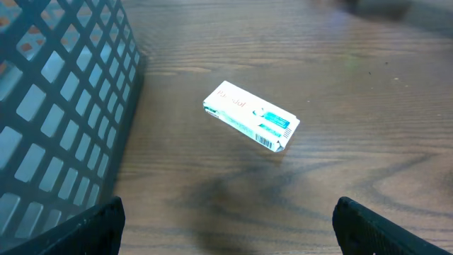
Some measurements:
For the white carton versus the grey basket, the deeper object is the white carton.
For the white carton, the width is 55 mm.
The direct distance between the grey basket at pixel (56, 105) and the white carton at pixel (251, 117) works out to 211 mm.
